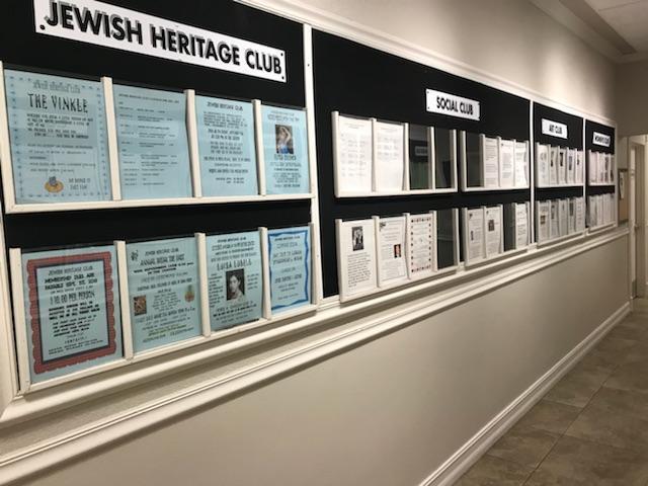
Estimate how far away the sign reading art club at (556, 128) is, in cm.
414.5
